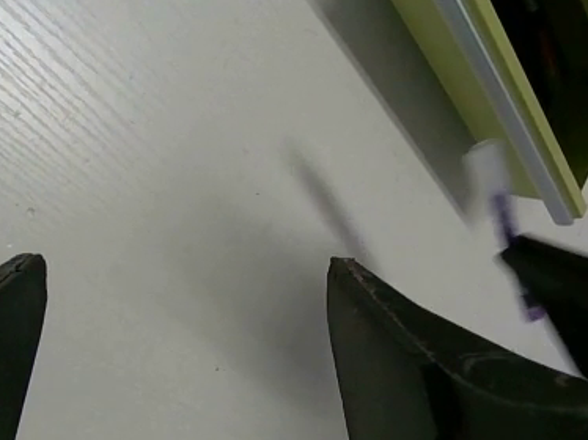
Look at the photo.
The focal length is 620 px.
> Depth of the spot at (224, 231) from the viewer?
337 mm.
> Does the spot at (558, 321) or the spot at (371, 247) sit farther from the camera?
The spot at (371, 247).
> I'm trying to tell which is farther from the camera, the spot at (569, 113) or the spot at (483, 359).
The spot at (569, 113).
> The spot at (469, 66) is how far from the camera?
382 mm.
> Give the depth of the spot at (156, 333) relative to the camera.
315 mm.
> how far between the spot at (569, 113) and the spot at (483, 359)
475 mm.
